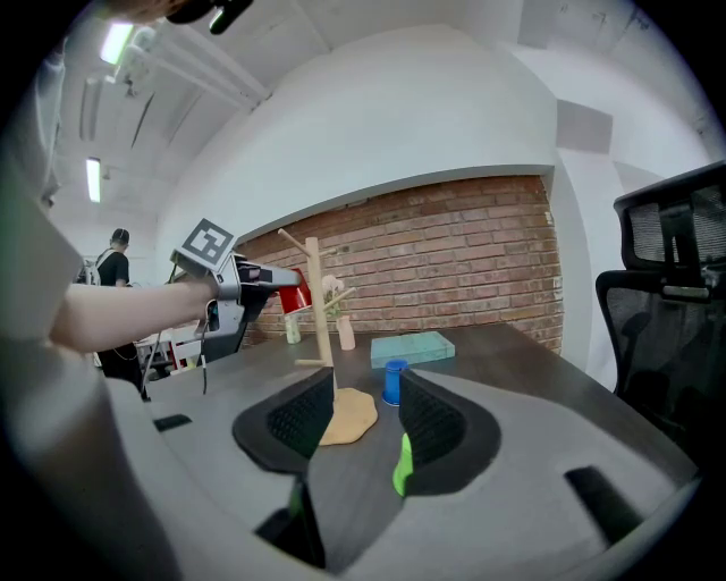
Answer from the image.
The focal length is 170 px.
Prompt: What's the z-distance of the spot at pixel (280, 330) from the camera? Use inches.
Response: 41.9

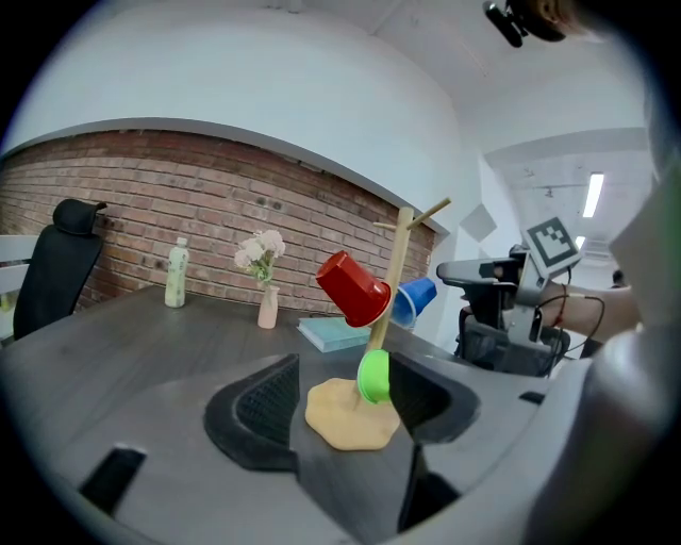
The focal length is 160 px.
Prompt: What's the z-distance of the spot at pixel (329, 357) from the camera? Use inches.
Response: 15.6

